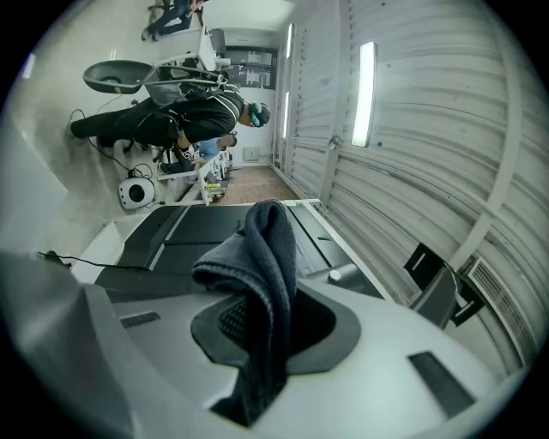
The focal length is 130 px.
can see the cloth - Yes.
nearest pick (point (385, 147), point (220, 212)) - Point (220, 212).
